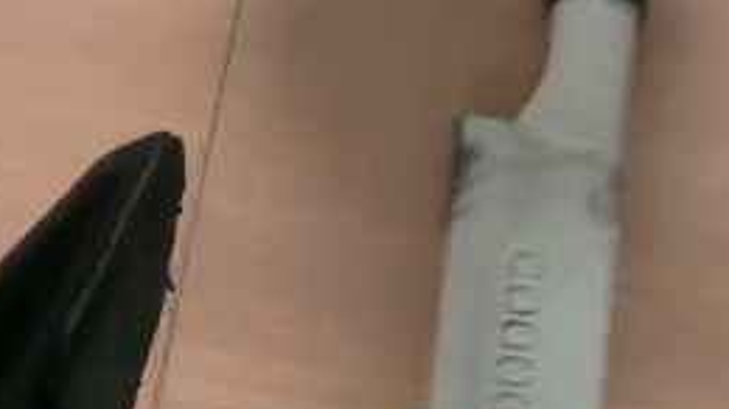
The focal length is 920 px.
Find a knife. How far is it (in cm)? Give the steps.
Pixel: (542, 382)
Edge pixels: (452, 205), (616, 222)
Size in pixels = √((616 − 452)² + (222 − 205)²) = 165 px
Actual size ≈ 4.6 cm
Distance = focal length × actual size ÷ size in pixels = 920 × 4.6 ÷ 165 = 25.6 cm
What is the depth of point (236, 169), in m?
0.268
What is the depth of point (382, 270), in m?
0.259
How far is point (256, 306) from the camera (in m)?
0.256
